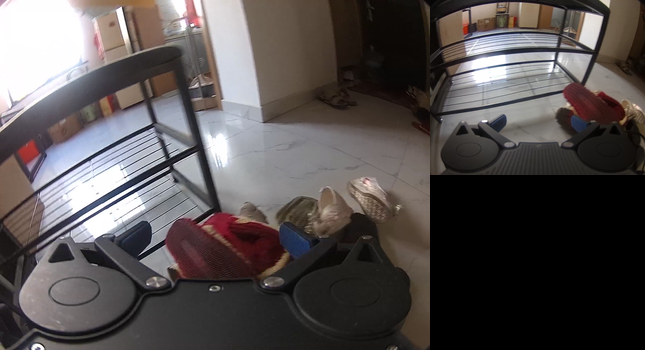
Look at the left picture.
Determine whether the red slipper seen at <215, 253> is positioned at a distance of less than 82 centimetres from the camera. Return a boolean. True
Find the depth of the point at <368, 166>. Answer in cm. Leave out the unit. 62
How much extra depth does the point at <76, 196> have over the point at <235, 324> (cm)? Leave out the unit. 83
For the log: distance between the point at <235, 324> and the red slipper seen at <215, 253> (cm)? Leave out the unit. 31
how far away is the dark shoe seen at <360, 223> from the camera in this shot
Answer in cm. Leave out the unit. 40
